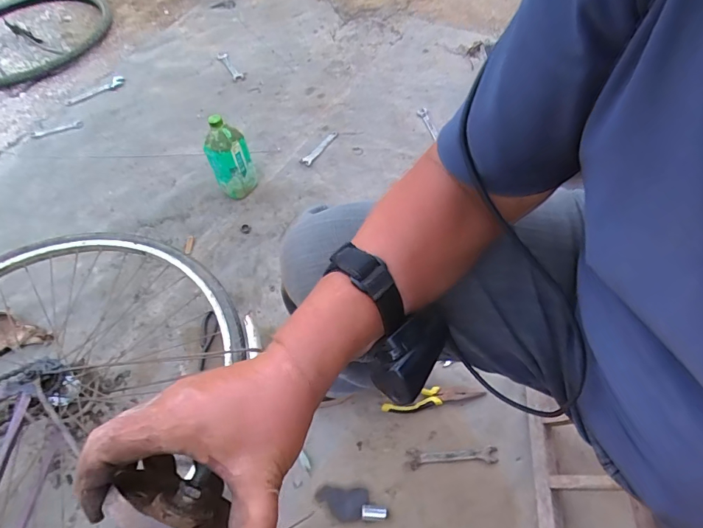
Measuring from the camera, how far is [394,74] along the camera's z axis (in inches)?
48.40

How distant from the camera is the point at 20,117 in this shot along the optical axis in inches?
55.20

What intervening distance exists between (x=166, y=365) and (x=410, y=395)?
697 mm

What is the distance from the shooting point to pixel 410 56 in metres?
1.249

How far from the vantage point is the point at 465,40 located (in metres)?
1.227

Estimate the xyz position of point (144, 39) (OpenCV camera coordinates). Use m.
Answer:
(-0.785, -0.853, 1.587)

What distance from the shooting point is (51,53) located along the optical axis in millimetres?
1636

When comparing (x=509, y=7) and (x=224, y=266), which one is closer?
(x=224, y=266)

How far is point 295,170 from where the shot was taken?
1.131 m

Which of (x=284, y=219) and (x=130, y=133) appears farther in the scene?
(x=130, y=133)

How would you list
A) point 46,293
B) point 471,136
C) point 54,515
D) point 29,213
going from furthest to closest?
point 29,213 → point 46,293 → point 54,515 → point 471,136

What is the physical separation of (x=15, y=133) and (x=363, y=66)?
1.128 m

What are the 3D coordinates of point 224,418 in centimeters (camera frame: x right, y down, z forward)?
(-7.3, 8.9, 24.0)

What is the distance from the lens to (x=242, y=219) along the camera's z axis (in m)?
1.059

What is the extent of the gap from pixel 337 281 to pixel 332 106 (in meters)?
1.028

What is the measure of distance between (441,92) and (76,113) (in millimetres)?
1162

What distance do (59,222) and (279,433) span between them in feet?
3.862

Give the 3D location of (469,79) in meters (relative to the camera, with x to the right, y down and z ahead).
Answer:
(0.332, -0.522, 1.180)

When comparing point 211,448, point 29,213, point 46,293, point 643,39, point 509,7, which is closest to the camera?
point 643,39

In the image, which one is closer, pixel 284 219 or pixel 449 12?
pixel 284 219

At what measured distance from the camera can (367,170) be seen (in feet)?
3.619

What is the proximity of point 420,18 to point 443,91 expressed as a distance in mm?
309

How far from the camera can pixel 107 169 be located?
1.211m
